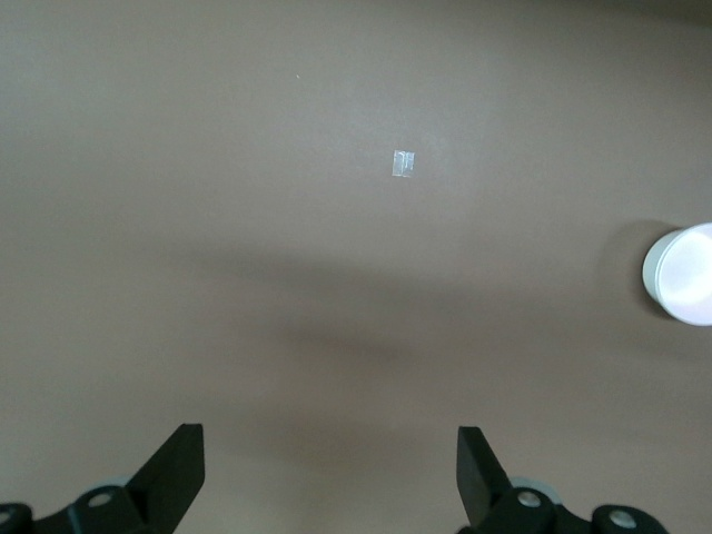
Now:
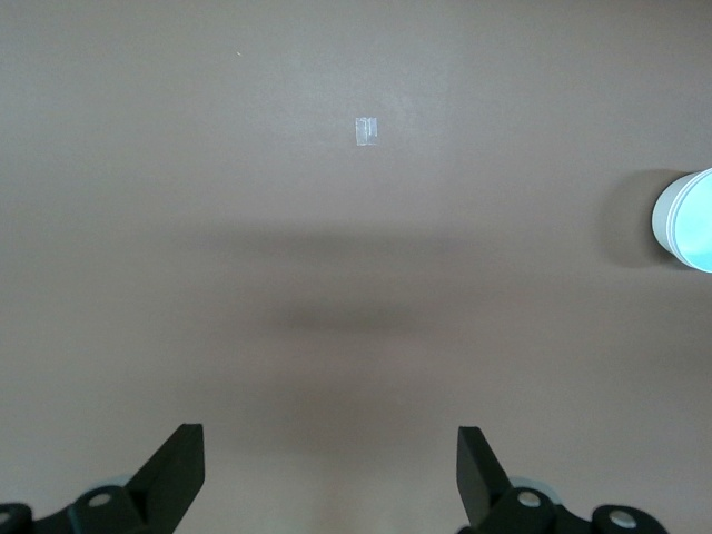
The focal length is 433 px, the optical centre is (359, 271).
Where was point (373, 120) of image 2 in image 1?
[411, 155]
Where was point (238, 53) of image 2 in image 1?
[297, 76]
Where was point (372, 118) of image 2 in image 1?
[410, 153]
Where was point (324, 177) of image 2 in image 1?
[356, 200]
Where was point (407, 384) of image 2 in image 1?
[404, 410]
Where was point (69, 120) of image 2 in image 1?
[129, 112]
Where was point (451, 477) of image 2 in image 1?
[432, 511]
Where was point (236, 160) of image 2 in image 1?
[277, 172]
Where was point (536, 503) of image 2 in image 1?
on the gripper
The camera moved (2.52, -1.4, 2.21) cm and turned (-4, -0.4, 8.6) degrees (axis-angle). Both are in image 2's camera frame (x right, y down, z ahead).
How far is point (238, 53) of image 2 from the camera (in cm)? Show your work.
Same point in image 1: (297, 76)
Lens distortion: small
Corrected for the turn = (297, 76) rotated by (4, 0.4, -8.6) degrees = (266, 51)
Shift in x = 266 - 238 = 28 px
Pixels from centre = 266 - 359 = -93 px
Depth = (focal length · move right - pixels from centre · move ahead) / shift = (433 · 2.52 - (-93) · 2.21) / 28 = (1091.16 - (-205.53)) / 28 = 1296.69 / 28 = 46.3 cm
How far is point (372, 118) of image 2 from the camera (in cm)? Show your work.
Same point in image 1: (410, 153)
Lens distortion: small
Corrected for the turn = (410, 153) rotated by (4, 0.4, -8.6) degrees = (393, 113)
Shift in x = 393 - 372 = 21 px
Pixels from centre = 393 - 359 = 34 px
Depth = (focal length · move right - pixels from centre · move ahead) / shift = (433 · 2.52 - 34 · 2.21) / 21 = (1091.16 - 75.14) / 21 = 1016.02 / 21 = 48.4 cm
